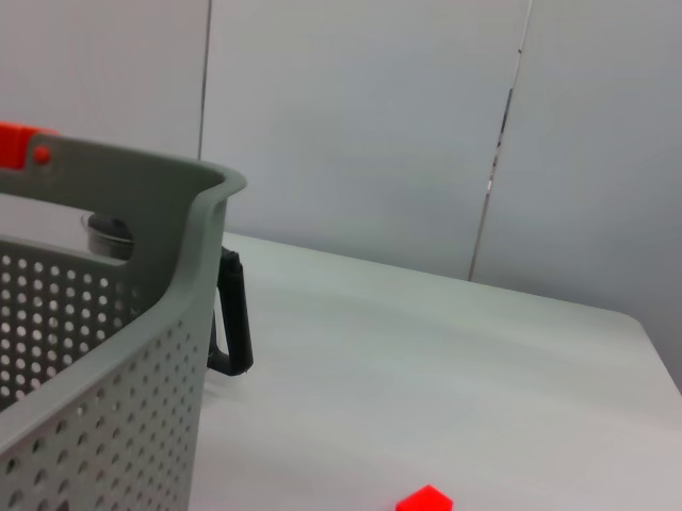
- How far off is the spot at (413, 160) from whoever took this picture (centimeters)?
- 83.2 centimeters
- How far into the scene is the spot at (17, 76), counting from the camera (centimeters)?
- 87.0 centimeters
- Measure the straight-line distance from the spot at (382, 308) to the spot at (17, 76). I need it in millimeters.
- 582 millimeters
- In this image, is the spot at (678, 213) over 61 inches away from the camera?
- No
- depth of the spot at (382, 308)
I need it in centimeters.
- 70.3 centimeters
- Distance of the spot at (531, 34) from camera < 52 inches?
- Yes
